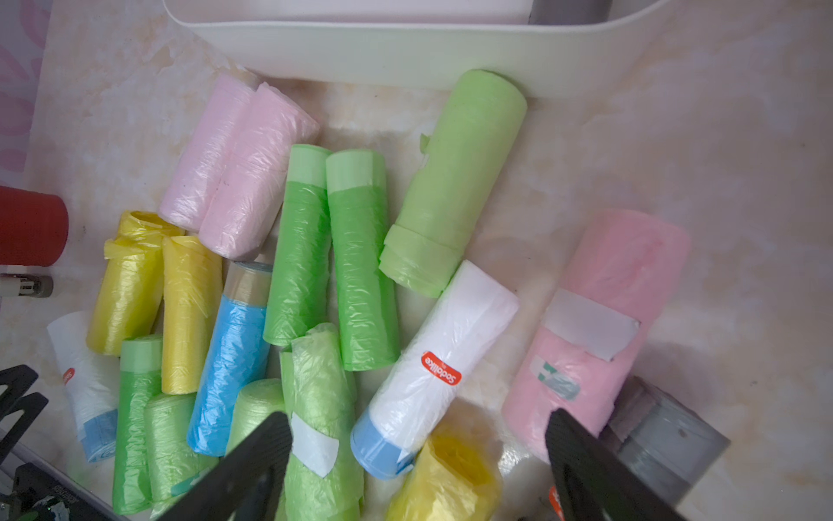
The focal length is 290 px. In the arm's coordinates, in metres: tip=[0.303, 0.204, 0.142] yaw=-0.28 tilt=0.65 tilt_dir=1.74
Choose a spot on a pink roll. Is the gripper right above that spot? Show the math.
Pink roll: at (600, 316)
Where the gripper would land: (460, 366)
Gap right in the picture: about 0.074 m
Gap up in the picture: about 0.032 m
Picture right, in the arm's axes = (cos(yaw), sin(yaw)) = (cos(-0.28), sin(-0.28)) = (0.961, -0.276)
Picture up, in the arm's axes = (-sin(yaw), cos(yaw)) = (0.276, 0.961)
Move = gap right * picture right + gap up * picture up = 0.074 * (0.961, -0.276) + 0.032 * (0.276, 0.961) = (0.080, 0.010) m
Target = tip + move = (0.303, 0.204) + (0.080, 0.010) = (0.383, 0.214) m
Distance to move = sqrt(0.080^2 + 0.010^2) = 0.081 m
Lined up (within 0.02 m)? 0.081 >= 0.02, so no
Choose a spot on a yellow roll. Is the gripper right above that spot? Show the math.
Yellow roll: at (447, 478)
Where the gripper would land: (460, 366)
Gap right in the picture: about -0.008 m
Gap up in the picture: about -0.062 m
Picture right, in the arm's axes = (cos(yaw), sin(yaw)) = (cos(-0.28), sin(-0.28)) = (0.961, -0.276)
Picture up, in the arm's axes = (-sin(yaw), cos(yaw)) = (0.276, 0.961)
Move = gap right * picture right + gap up * picture up = -0.008 * (0.961, -0.276) + (-0.062) * (0.276, 0.961) = (-0.025, -0.057) m
Target = tip + move = (0.303, 0.204) + (-0.025, -0.057) = (0.278, 0.147) m
Distance to move = sqrt((-0.025)^2 + (-0.057)^2) = 0.062 m
Lined up (within 0.02 m)? 0.062 >= 0.02, so no
